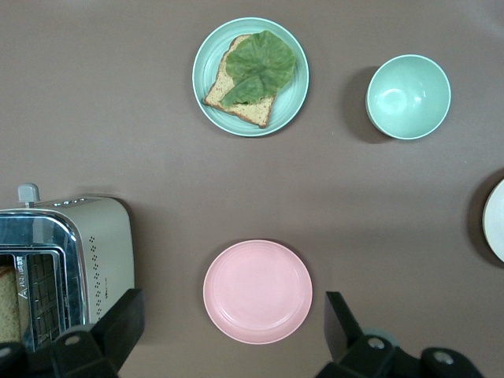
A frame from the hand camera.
Do you know how wide the pink plate @ (257,283) is? Roughly is fine. Reply in plain English. About 8 inches.
Which object, the pink plate @ (257,283) or the toaster @ (68,246), has more distance to the camera? Reply in plain English. I think the pink plate.
What would you say the width of the blue plate @ (289,100) is? Roughly is fine. Reply in plain English. Maybe 8 inches.
Give me the direct distance from the pink plate @ (257,283) to the toaster @ (68,246). Roughly is fine. Reply in plain English. Around 13 inches.
what is distance of the blue plate @ (289,100) to the camera
Roughly is fine. Reply in plain English. Around 21 inches.
